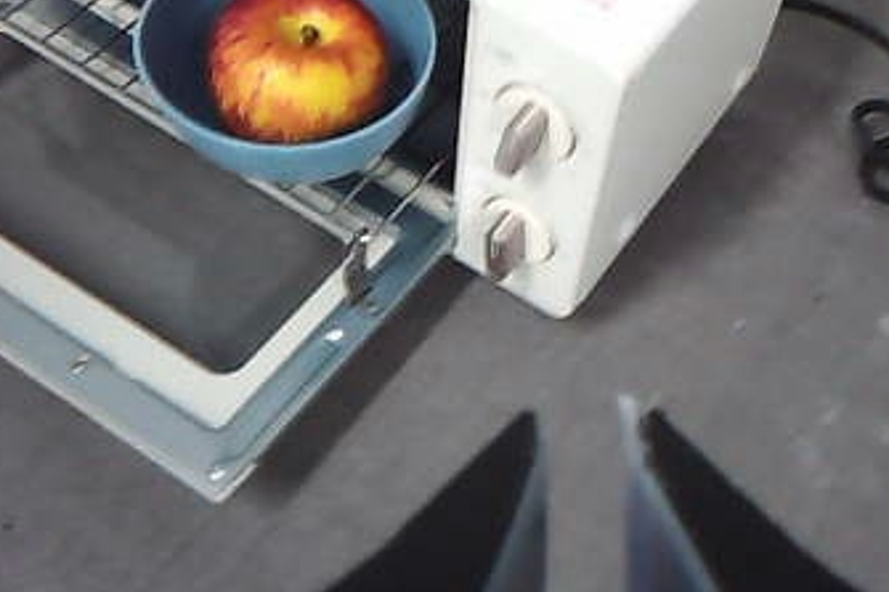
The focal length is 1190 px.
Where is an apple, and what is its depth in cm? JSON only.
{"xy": [295, 46], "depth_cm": 47.0}
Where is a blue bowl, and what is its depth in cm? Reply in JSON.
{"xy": [171, 38], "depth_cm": 49.1}
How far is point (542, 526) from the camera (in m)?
0.120
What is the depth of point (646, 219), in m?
0.635
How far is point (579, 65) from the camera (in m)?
0.423
